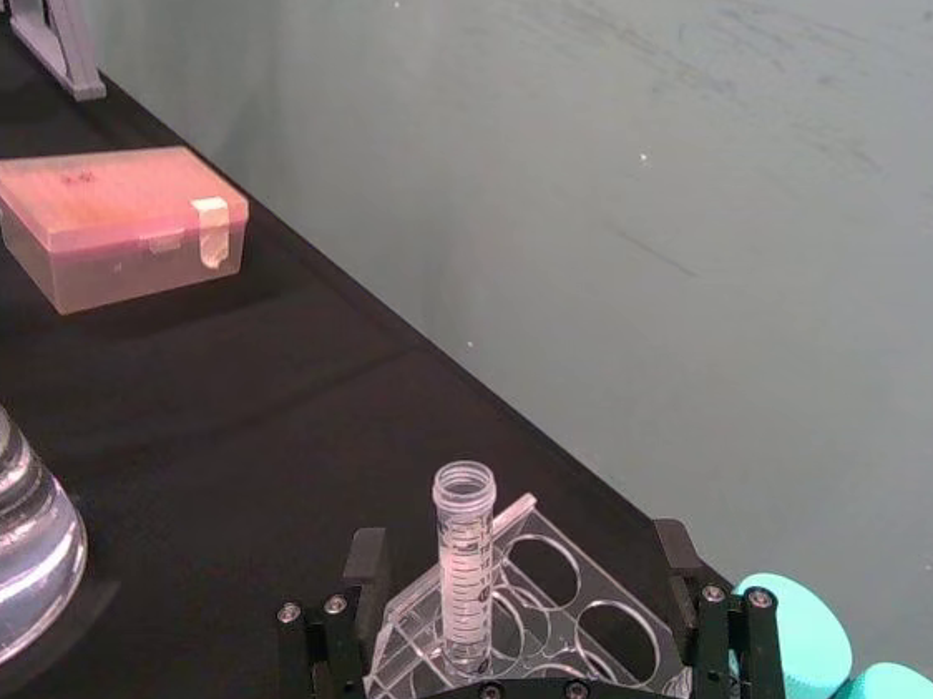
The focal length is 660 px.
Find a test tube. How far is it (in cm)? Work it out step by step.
Position in the image: (462, 552)
Edge pixels: (440, 568), (495, 568)
Size in pixels = 495 - 440 = 55 px
Physical size ≈ 1.7 cm
Distance = focal length * physical size / size in pixels = 660 * 1.7 / 55 = 20.4 cm
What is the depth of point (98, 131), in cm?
52.7
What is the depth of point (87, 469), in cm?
29.4
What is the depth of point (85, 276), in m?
0.36
